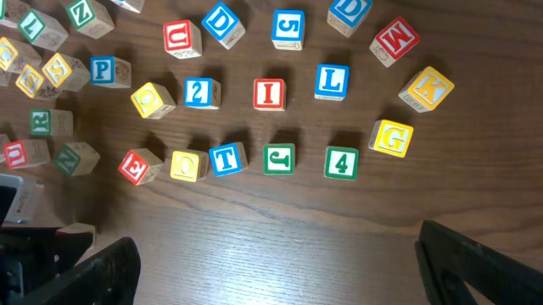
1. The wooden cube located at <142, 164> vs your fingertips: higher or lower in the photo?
Higher
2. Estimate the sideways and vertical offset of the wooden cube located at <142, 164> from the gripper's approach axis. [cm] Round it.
Left by 14 centimeters, then down by 7 centimeters
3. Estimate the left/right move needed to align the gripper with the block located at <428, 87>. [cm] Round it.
Right by 15 centimeters
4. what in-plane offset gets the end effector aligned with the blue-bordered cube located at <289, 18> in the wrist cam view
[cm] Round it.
Right by 2 centimeters, then up by 8 centimeters
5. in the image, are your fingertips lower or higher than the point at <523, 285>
Higher
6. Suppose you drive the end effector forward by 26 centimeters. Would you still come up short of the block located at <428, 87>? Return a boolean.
False
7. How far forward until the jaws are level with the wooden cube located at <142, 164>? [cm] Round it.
~20 centimeters
